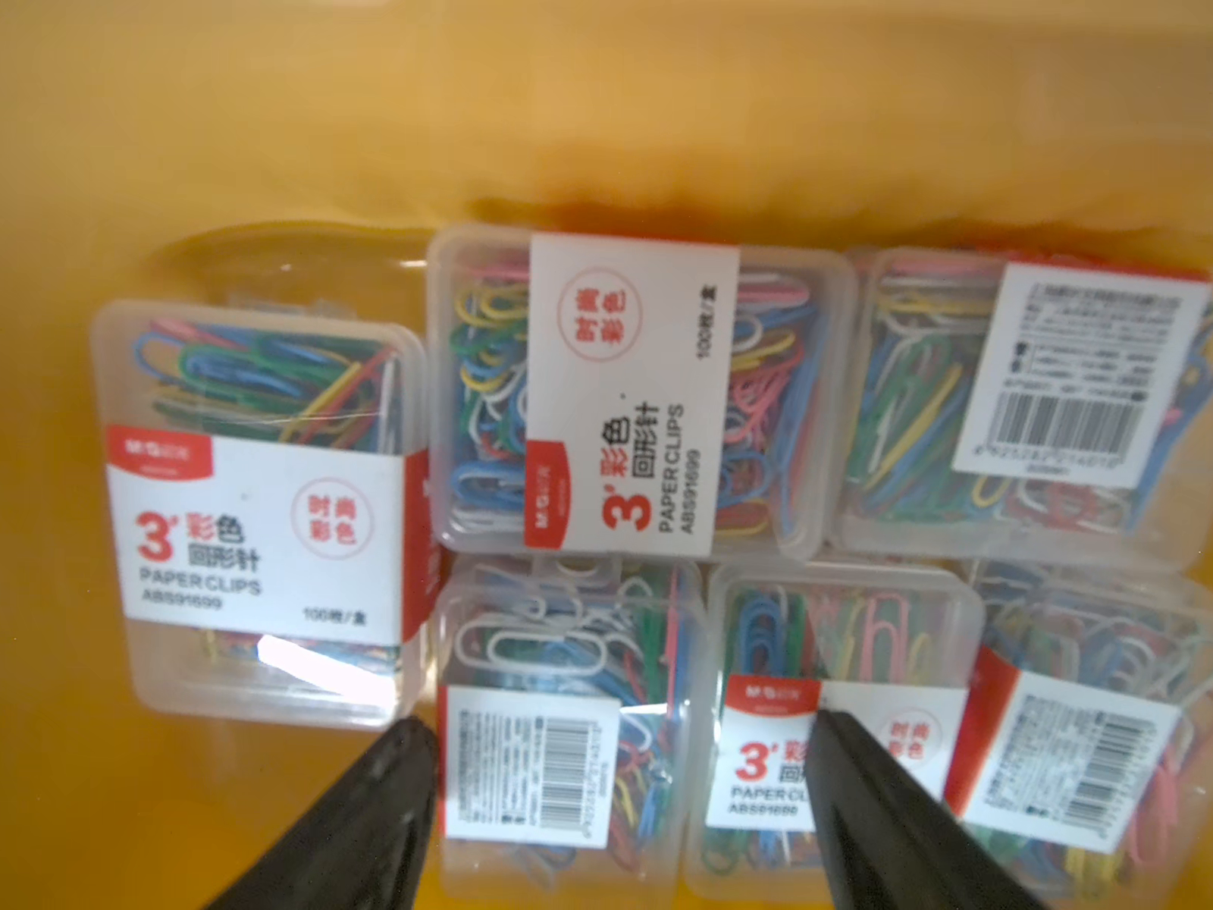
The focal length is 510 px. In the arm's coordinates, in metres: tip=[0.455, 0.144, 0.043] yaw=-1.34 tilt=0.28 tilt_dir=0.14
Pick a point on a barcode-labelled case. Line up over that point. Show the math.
Barcode-labelled case: at (527, 773)
Going straight down, the gripper lands at: (625, 741)
Offset right in the image ≈ -0.018 m
Offset up in the image ≈ -0.005 m
Image right, in the arm's axes = (cos(yaw), sin(yaw)) = (cos(-1.34), sin(-1.34)) = (0.229, -0.973)
Image up, in the arm's axes = (-sin(yaw), cos(yaw)) = (0.973, 0.229)
Move = offset right × image right + offset up × image up = -0.018 × (0.229, -0.973) + (-0.005) × (0.973, 0.229) = (-0.009, 0.016) m
Target = tip + move = (0.455, 0.144) + (-0.009, 0.016) = (0.446, 0.160) m
Distance to move = √((-0.009)² + 0.016²) = 0.018 m
Already lined up (within 0.02 m)? 0.018 < 0.02, so yes
